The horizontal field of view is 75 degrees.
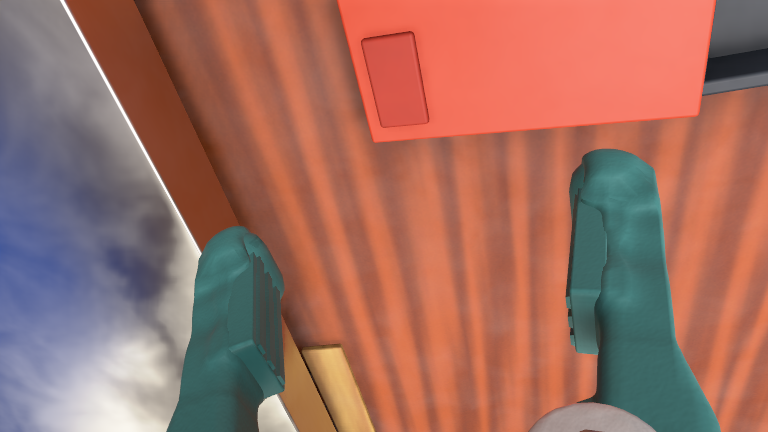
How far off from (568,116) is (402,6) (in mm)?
96

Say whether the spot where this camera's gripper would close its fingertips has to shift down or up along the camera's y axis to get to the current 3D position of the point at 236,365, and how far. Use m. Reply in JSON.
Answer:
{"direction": "down", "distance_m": 0.026}

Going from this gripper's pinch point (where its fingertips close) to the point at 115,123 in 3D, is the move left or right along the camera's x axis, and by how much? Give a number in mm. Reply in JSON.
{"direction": "left", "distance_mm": 134}

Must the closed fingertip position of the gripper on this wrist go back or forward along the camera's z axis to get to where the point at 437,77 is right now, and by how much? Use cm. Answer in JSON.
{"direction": "forward", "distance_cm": 12.5}

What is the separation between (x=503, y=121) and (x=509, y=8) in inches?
2.15

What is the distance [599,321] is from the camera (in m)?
0.079

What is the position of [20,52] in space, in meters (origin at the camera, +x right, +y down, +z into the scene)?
(-0.159, -0.071, 0.219)

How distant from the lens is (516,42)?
229 mm

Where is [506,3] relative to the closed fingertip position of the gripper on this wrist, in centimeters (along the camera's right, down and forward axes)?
(4.7, -9.6, 9.8)

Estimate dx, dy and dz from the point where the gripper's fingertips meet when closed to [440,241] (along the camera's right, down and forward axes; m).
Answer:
(0.032, 0.016, 0.229)

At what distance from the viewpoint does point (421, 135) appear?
0.885 ft

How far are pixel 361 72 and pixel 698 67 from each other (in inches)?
6.04

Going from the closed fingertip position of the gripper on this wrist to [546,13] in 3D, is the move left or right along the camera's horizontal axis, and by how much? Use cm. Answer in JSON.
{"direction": "right", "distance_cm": 6.4}

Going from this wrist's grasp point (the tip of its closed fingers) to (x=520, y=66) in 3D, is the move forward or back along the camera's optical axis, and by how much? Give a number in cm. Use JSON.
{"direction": "forward", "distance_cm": 11.2}

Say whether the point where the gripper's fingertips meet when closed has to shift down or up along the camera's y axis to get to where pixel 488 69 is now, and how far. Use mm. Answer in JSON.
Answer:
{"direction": "up", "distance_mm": 72}

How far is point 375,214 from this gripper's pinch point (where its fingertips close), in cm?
22.0

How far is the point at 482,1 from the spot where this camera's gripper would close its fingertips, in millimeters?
144

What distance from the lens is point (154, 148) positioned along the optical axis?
0.250m

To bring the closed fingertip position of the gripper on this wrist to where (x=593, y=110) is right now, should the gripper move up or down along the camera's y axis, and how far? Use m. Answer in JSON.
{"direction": "up", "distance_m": 0.053}

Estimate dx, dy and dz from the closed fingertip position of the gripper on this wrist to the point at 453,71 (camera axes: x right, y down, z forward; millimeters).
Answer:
(27, -73, 122)
